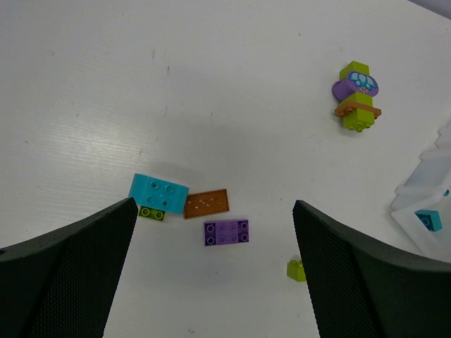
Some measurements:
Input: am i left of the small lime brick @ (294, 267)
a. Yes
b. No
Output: a
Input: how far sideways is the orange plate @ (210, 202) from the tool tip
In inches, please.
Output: 0.6 in left
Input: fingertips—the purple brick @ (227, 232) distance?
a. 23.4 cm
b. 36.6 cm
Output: a
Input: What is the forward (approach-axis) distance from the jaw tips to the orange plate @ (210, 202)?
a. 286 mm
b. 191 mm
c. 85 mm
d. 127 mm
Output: d
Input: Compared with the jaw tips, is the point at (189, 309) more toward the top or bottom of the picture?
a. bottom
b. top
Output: a
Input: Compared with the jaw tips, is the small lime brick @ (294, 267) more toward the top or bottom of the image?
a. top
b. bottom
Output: b
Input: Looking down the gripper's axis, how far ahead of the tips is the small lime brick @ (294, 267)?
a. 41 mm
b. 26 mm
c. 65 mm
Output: c
